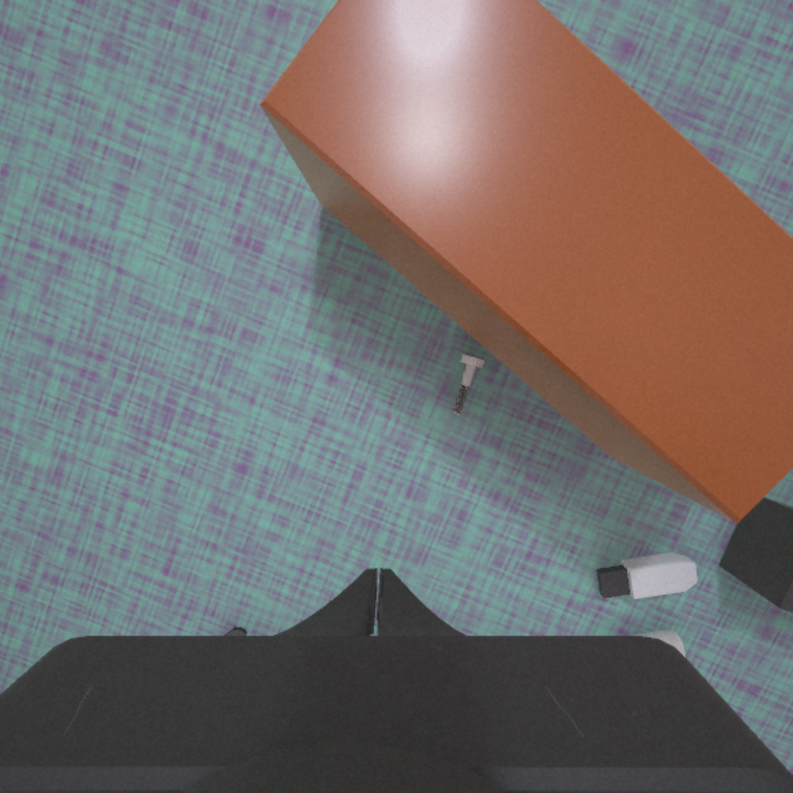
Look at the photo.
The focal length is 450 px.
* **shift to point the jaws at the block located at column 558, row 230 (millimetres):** 47 to the right, 110 up
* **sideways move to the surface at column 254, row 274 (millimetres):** 57 to the left
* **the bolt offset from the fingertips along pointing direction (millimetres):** 44
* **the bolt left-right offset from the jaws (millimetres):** 36 to the right
